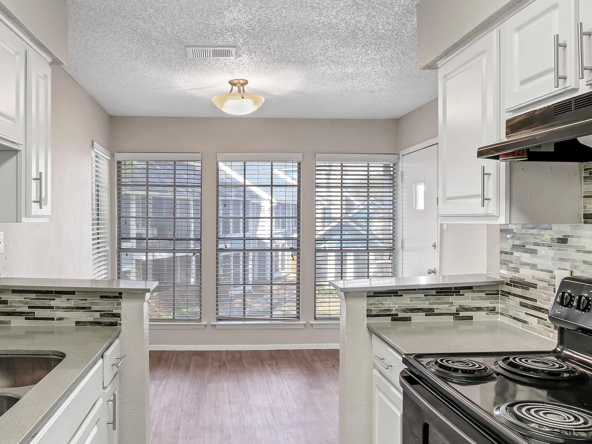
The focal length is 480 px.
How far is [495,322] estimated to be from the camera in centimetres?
243

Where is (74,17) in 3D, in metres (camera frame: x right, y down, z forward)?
(-1.18, -1.09, 2.42)

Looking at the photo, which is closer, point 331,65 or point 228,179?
point 331,65

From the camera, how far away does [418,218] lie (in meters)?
4.78

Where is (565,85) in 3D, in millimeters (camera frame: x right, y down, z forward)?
(790, -405, 1505)

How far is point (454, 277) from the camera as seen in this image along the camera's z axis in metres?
2.55

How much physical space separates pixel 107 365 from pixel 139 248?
3054mm

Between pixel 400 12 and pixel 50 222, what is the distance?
7.96 feet

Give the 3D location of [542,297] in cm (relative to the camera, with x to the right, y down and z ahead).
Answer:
(105, 32, 218)

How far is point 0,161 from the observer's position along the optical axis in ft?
5.79

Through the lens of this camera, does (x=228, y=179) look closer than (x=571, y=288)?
No

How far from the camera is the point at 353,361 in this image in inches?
89.7

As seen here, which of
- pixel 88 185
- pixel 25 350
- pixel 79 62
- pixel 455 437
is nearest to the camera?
pixel 455 437

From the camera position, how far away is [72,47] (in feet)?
9.30

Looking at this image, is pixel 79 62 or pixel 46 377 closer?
pixel 46 377

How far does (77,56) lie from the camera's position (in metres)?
2.99

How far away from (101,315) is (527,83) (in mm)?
1948

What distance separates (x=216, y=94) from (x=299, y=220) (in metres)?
1.67

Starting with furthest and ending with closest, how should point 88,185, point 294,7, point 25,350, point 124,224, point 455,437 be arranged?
point 124,224
point 88,185
point 294,7
point 25,350
point 455,437

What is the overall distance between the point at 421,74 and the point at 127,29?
2130mm

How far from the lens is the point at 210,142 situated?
4893 mm

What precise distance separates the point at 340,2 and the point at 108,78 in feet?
6.48

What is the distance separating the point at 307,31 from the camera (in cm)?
271
